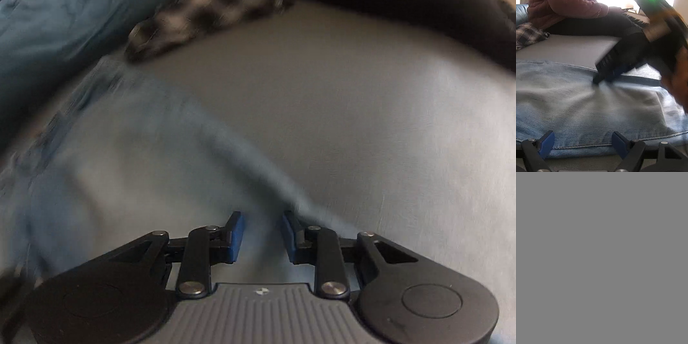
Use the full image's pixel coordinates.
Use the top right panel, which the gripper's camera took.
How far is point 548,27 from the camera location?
0.550 m

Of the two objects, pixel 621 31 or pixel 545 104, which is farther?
pixel 621 31

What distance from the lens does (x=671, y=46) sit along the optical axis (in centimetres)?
13.6

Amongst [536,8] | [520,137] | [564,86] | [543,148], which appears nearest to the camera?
[543,148]

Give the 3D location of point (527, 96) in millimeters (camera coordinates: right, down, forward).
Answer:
(-112, 13, 177)

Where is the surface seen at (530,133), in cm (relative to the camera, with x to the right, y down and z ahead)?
(-8.6, 5.5, 13.5)

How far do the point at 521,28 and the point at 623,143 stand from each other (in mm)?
464

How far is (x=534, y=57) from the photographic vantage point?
31.3 cm

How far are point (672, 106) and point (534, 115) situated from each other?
0.241 meters

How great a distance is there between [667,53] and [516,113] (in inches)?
8.20

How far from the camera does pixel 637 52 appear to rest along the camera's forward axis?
0.513ft

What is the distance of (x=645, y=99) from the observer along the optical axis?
0.222 metres

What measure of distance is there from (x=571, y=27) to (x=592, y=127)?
50.4cm

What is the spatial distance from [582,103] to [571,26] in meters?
0.460

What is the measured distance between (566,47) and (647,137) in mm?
344

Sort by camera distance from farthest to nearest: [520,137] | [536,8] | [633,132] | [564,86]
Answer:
[536,8] > [564,86] > [633,132] > [520,137]

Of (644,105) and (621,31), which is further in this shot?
(621,31)

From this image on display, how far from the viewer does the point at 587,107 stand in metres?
0.192

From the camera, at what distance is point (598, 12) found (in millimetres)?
515

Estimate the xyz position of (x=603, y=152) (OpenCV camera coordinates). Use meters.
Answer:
(0.003, 0.076, 0.140)

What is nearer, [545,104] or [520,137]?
[520,137]

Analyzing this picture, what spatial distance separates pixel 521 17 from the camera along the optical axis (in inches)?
20.39

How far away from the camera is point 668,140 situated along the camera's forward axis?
6.33 inches
